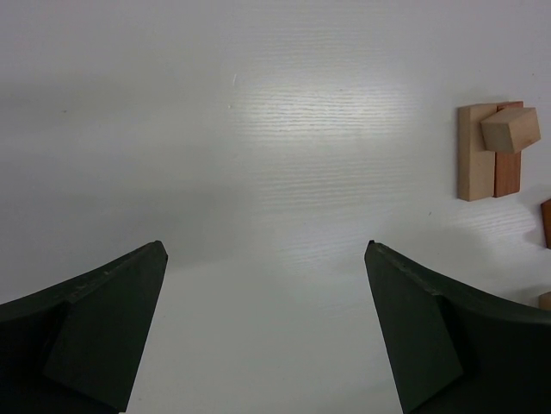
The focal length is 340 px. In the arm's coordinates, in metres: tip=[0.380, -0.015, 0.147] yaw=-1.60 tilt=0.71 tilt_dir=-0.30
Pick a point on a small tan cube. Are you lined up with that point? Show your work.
Small tan cube: at (511, 129)
Where the gripper would land, going straight down: (232, 198)
Gap right in the image ≈ 0.231 m
Gap up in the image ≈ 0.056 m
Image right, in the arm's axes = (cos(yaw), sin(yaw)) = (cos(-1.60), sin(-1.60)) = (-0.029, -1.000)
Image up, in the arm's axes = (-sin(yaw), cos(yaw)) = (1.000, -0.029)
Move = gap right · image right + gap up · image up = 0.231 · (-0.029, -1.000) + 0.056 · (1.000, -0.029) = (0.049, -0.233) m
New position = tip + move = (0.380, -0.015) + (0.049, -0.233) = (0.429, -0.248) m
Distance to move = √(0.049² + (-0.233)²) = 0.238 m
Lined up (within 0.02 m)? 0.238 ≥ 0.02, so no
